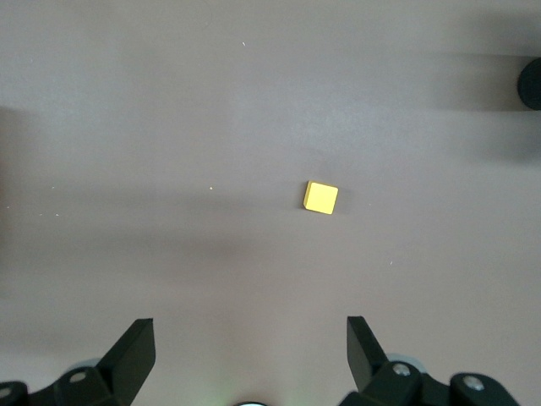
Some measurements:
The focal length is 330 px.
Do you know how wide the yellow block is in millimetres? 55 millimeters
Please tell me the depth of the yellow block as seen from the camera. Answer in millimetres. 595 millimeters
